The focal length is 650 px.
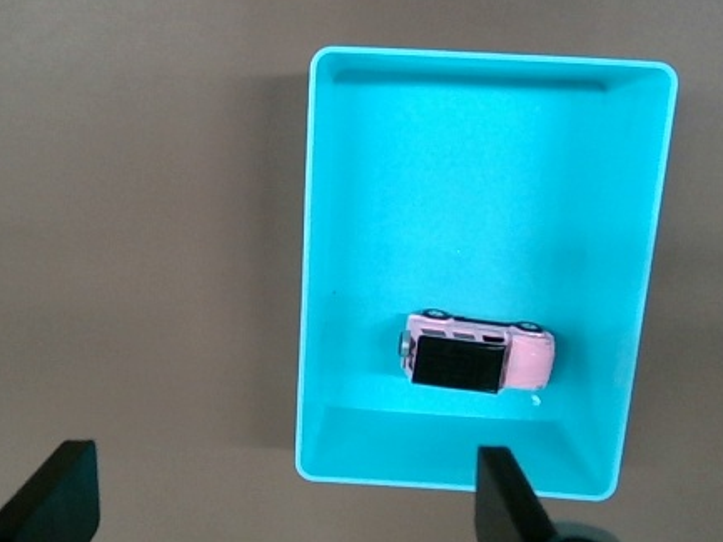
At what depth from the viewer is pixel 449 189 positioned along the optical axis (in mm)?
542

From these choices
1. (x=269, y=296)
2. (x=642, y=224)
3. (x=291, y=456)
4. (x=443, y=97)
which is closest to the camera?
(x=642, y=224)

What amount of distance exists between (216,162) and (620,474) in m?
0.455

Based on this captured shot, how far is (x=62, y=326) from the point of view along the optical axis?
0.581 metres

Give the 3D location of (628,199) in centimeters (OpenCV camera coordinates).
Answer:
(19.3, -5.3, 47.3)

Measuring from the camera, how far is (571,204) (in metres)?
0.538

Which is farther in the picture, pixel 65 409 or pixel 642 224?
pixel 65 409

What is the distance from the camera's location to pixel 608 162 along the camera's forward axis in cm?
50.6

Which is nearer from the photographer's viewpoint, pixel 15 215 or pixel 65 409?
pixel 15 215

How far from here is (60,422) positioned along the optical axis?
606 mm

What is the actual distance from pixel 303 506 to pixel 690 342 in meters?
0.378

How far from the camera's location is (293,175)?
542 mm

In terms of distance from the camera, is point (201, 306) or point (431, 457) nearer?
point (431, 457)

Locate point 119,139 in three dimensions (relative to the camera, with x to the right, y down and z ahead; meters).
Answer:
(-0.207, -0.113, 0.537)

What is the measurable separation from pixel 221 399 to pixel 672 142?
447mm

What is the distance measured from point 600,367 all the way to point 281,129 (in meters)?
0.316

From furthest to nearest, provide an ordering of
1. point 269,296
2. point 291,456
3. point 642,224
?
point 291,456 → point 269,296 → point 642,224

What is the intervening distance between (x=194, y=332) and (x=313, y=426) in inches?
5.42

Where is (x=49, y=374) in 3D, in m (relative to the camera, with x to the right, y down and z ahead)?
(-0.290, 0.096, 0.593)

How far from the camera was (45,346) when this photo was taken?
0.586 metres

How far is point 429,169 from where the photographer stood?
0.538 m

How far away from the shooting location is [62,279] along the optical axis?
569 millimetres

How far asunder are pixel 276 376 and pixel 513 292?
0.730 feet
